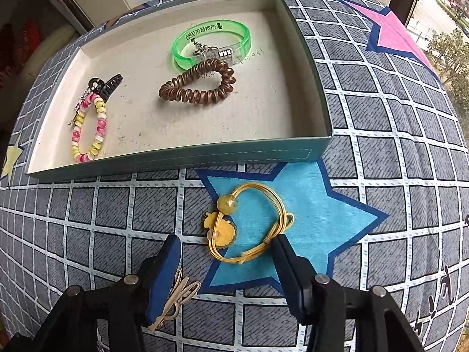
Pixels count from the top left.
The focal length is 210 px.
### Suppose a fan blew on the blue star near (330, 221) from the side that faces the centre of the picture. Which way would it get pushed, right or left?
right

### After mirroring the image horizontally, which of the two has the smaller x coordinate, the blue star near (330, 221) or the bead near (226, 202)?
the blue star

